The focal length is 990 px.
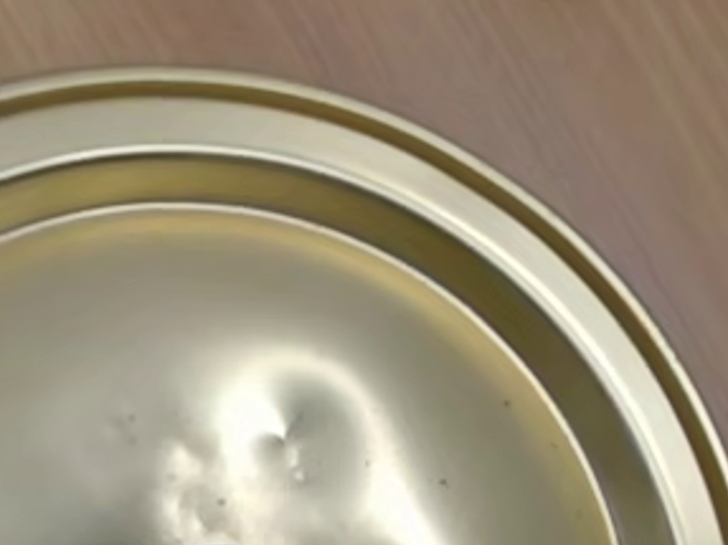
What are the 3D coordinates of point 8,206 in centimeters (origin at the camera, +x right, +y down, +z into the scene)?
(-4.9, -0.9, 13.7)

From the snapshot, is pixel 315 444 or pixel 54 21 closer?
pixel 315 444

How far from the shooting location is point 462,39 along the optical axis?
0.823 feet

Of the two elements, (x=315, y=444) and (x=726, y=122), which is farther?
(x=726, y=122)

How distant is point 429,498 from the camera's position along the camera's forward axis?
147 millimetres

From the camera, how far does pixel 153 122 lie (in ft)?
0.461

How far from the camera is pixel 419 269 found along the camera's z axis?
0.494 feet

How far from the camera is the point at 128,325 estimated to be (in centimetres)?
14.2

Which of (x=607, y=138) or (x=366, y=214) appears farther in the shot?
(x=607, y=138)

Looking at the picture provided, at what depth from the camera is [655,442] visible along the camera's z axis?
153 millimetres

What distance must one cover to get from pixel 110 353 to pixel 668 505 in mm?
88

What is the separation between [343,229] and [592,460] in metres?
0.053

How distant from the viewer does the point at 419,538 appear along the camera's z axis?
0.146 metres

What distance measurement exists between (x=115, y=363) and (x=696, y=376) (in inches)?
6.22

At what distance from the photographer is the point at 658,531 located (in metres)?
0.152

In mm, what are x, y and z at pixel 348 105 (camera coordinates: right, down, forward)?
(-2, -24, 147)

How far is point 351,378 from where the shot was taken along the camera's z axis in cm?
14.7

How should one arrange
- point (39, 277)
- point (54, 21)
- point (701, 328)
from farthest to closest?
point (701, 328) → point (54, 21) → point (39, 277)

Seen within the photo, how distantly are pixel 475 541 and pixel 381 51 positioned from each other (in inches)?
5.31

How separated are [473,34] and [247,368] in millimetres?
137

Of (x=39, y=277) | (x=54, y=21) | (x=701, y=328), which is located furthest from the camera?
(x=701, y=328)

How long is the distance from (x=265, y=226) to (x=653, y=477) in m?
0.071

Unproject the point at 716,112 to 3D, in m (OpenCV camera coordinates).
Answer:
(0.093, -0.042, 0.268)
